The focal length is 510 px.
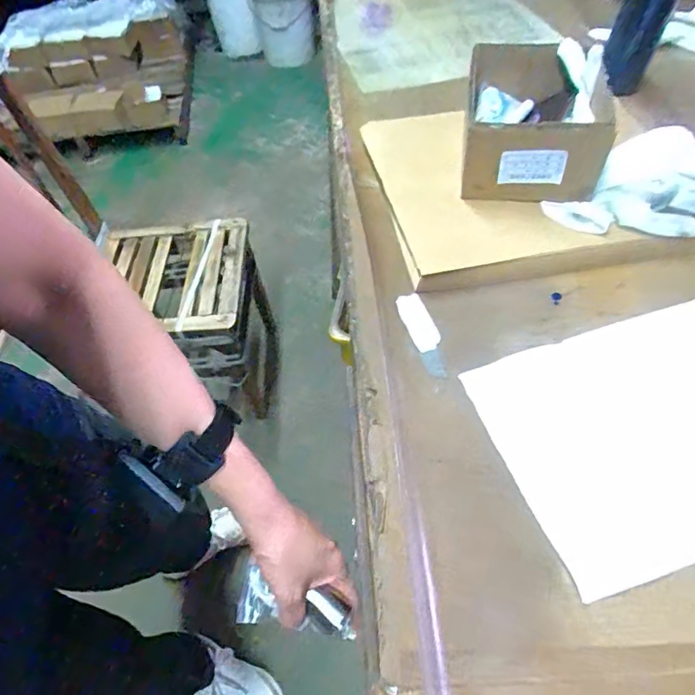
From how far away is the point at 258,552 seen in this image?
1.292 ft

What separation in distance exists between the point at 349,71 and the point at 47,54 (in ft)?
7.197

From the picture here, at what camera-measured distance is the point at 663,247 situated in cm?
54.3

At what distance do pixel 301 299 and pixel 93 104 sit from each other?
5.015ft

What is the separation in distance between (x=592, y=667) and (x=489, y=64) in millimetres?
662

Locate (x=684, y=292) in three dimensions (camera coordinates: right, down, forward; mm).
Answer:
(346, -57, 518)

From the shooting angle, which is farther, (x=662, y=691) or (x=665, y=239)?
(x=665, y=239)

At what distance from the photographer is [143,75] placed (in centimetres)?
217.0

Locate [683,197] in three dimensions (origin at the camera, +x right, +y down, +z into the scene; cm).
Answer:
(36.6, -16.3, 55.1)

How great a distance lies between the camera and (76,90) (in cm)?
227.4

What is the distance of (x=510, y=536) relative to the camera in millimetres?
394

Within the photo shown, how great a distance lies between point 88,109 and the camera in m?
2.259

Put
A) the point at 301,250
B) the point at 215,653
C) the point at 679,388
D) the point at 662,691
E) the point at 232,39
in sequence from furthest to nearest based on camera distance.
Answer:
the point at 232,39, the point at 301,250, the point at 215,653, the point at 679,388, the point at 662,691

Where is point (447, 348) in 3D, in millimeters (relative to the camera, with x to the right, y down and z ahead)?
(100, 1, 509)

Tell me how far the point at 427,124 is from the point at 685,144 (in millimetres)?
320

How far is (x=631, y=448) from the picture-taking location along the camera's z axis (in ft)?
1.612

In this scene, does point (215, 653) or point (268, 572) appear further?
point (215, 653)

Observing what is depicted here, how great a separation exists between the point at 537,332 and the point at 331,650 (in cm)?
93.2

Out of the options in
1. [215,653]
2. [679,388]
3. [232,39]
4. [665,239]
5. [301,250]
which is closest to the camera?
[679,388]

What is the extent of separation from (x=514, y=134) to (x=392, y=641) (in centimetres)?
48.3

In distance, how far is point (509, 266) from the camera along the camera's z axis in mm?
553

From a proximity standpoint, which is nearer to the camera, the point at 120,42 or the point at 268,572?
the point at 268,572

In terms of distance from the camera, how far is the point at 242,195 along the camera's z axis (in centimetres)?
201.2
